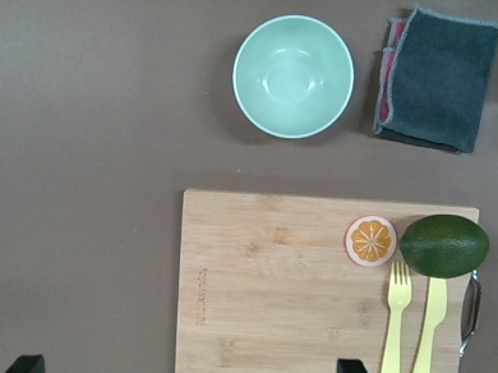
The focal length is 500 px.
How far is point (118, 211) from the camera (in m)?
0.563
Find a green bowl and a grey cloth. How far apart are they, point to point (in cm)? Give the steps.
Green bowl: at (293, 77), depth ≈ 52.8 cm
Grey cloth: at (439, 77), depth ≈ 52.3 cm
Difference in the image plane ≈ 15.6 cm
Depth difference = 52.8 - 52.3 = 0.5 cm
Straight-line distance = √(difference in the image plane² + depth difference²) = √(15.6² + 0.5²) = 15.6 cm
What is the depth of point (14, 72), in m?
0.545
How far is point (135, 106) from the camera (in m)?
0.548
